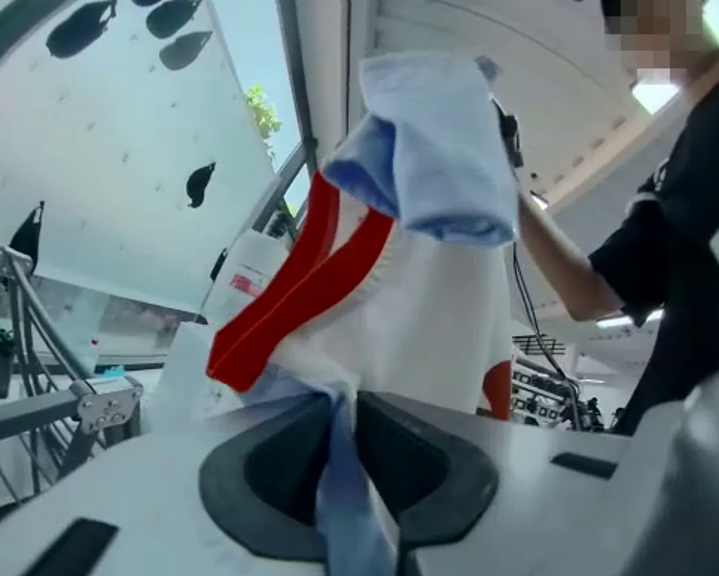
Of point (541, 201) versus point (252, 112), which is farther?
point (541, 201)

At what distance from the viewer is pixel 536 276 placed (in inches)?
110.98

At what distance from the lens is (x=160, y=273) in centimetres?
93.1

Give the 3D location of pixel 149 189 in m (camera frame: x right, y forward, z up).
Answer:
(-0.907, 0.695, 0.434)

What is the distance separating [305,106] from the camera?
58.65 inches

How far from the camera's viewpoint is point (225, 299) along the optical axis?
30.44 inches

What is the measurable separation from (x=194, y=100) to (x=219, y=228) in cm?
78.1

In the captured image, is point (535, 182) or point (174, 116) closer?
point (174, 116)

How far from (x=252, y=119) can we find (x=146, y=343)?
151.2 centimetres

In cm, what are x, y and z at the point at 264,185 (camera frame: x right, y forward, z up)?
(-73.0, 156.1, 80.5)

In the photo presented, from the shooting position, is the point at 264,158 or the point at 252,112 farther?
the point at 264,158

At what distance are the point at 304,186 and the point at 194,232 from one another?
1.522 m

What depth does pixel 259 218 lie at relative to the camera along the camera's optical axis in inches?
63.66

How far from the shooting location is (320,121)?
1.633 metres

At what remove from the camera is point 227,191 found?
1.198m

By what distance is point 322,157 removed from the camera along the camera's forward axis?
205.7 centimetres

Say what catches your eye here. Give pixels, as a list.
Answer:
- garment (439,160)

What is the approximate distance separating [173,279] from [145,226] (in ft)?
1.263
